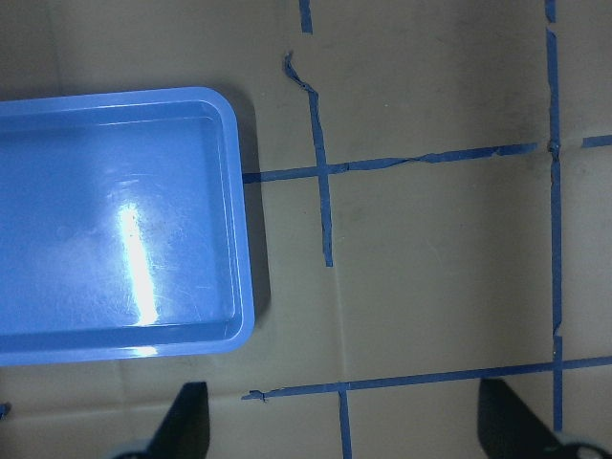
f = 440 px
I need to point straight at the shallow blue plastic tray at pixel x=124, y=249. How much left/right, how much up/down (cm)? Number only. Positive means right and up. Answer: [-20.7, +0.2]
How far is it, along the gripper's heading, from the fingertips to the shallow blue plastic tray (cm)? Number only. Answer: 31.3
